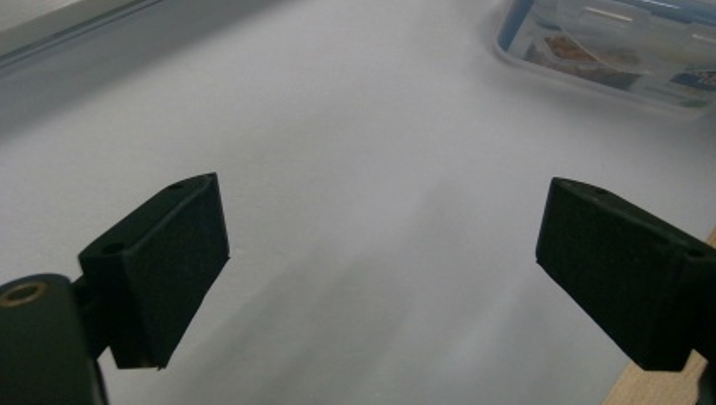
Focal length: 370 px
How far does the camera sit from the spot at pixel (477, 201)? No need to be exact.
153 mm.
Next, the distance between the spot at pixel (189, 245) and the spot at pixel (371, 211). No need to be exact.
79 mm.
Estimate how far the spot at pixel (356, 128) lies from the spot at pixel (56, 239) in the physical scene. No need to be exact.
124 mm.
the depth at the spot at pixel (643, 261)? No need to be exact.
70 mm.
